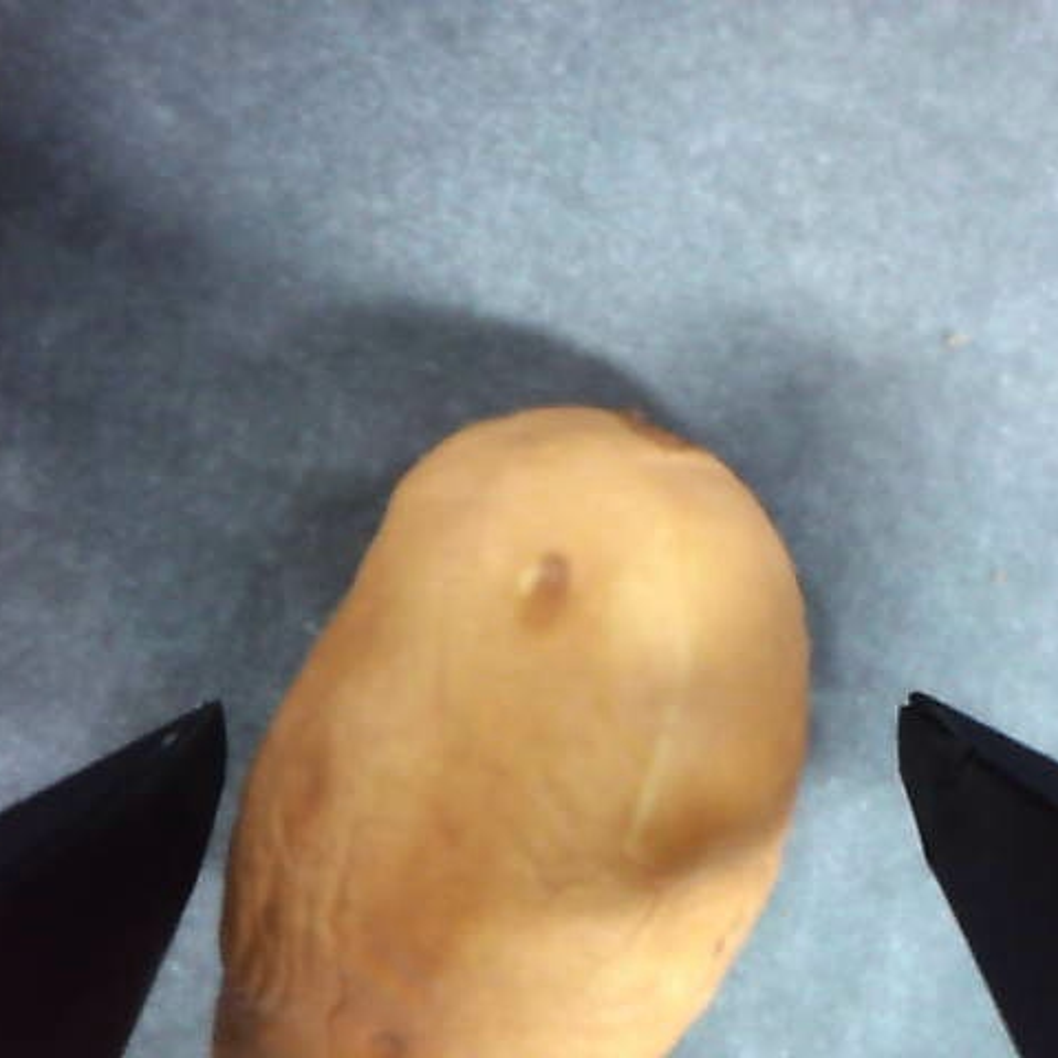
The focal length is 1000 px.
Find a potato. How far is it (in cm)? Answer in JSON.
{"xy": [536, 730], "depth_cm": 9.5}
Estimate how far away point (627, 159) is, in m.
0.13
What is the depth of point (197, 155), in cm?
13.1
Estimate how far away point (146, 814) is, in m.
0.11
